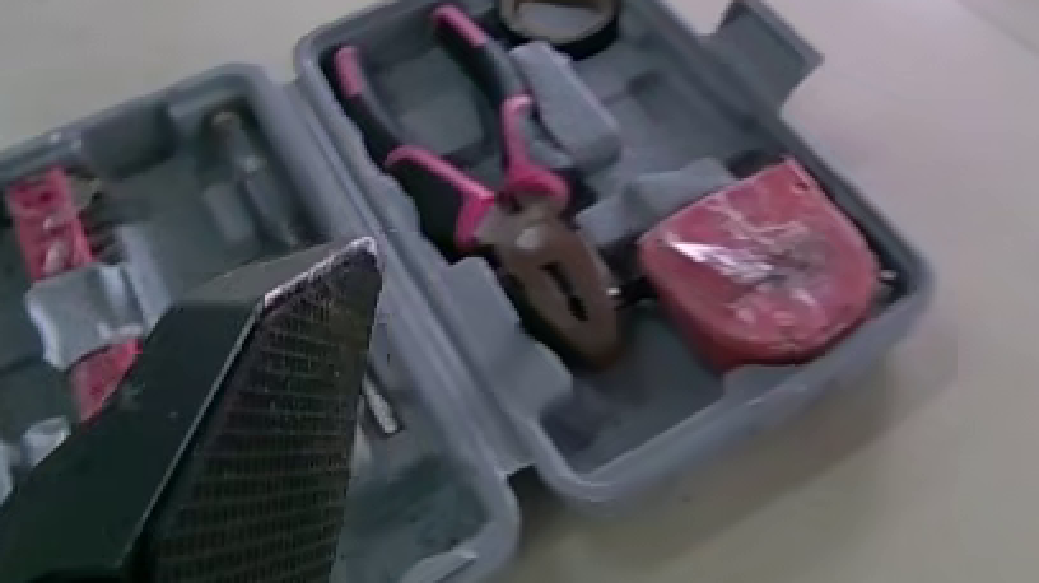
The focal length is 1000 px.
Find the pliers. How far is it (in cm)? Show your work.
Position in the image: (515, 222)
Edge pixels: (423, 234), (543, 166)
Span in the image = √((543 − 423)² + (234 − 166)²) = 138 px
Actual span ≈ 4.0 cm
Distance = focal length × actual span / span in the image = 1000 × 4.0 / 138 = 29.0 cm
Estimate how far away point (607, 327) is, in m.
0.27
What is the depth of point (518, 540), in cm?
22.8
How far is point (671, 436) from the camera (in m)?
0.24
